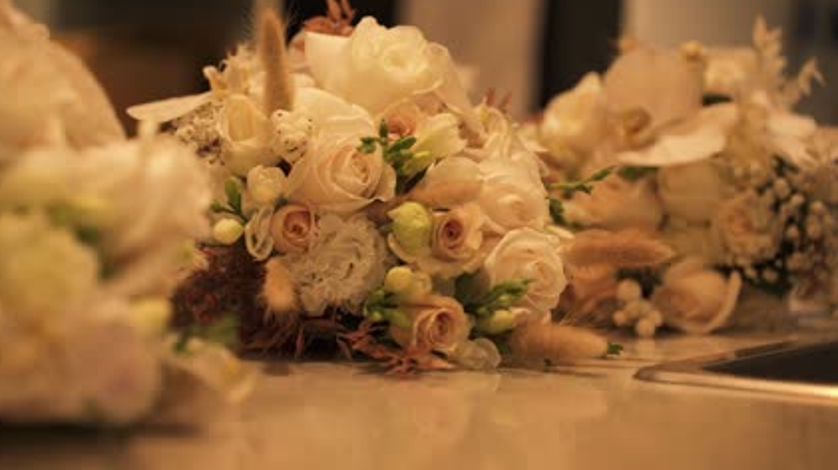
From the lens, the bunny tail grass at 275,64 is about 3.6 ft away.
The z-distance from the camera to the cream rose at 377,64 is 3.8 ft.
Measured from the camera, the white flower at 116,192 is 2.9 ft away.
Measured point to point, the cream rose at 377,64 and the dried grass sprig at 618,249 are 0.6 ft apart.
The distance between the camera and the dried grass sprig at 618,249 comes out to 4.0 ft.
Looking through the camera, the surface at 833,202 is about 4.9 ft away.
